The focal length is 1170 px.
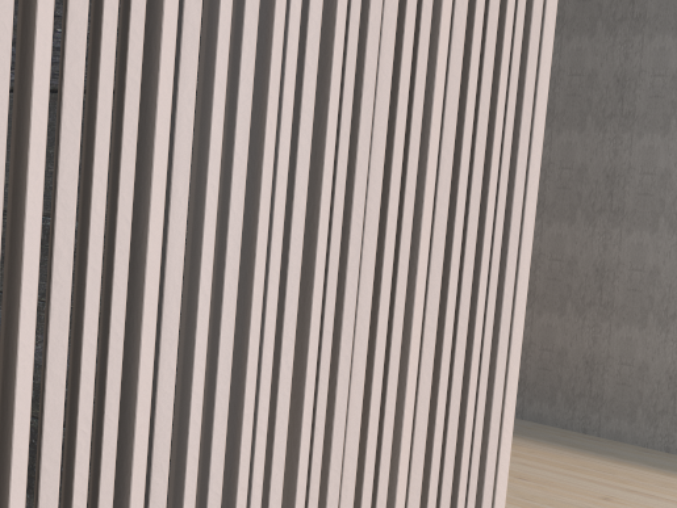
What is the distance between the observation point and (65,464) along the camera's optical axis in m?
1.06

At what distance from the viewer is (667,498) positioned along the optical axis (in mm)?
4823

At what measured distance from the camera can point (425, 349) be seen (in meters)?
1.34

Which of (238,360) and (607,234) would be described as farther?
(607,234)

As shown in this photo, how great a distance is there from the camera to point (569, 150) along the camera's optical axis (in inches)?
247

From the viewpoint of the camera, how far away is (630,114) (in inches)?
237

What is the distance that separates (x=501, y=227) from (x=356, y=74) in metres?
0.30

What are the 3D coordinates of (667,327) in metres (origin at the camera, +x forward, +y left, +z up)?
(5.83, -1.68, -0.37)

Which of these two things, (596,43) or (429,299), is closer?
(429,299)

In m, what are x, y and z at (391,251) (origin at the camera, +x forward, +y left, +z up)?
(1.27, -0.06, 0.00)

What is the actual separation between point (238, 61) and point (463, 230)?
0.40 m

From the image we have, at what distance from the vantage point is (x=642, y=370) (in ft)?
19.4

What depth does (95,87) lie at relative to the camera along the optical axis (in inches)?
39.5

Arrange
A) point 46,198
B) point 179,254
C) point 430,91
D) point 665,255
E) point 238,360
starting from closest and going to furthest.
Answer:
point 179,254
point 238,360
point 430,91
point 46,198
point 665,255

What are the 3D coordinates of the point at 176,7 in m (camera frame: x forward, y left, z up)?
(1.03, 0.14, 0.21)

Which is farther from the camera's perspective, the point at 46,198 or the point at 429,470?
the point at 46,198

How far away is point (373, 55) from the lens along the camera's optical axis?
1221 millimetres

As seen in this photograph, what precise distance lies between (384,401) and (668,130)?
491 centimetres

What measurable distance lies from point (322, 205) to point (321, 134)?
0.07m

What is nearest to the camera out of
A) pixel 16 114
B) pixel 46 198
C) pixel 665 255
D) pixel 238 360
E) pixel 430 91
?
pixel 16 114

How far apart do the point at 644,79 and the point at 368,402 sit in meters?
5.05

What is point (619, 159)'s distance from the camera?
19.9 feet

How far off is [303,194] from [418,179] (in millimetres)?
196
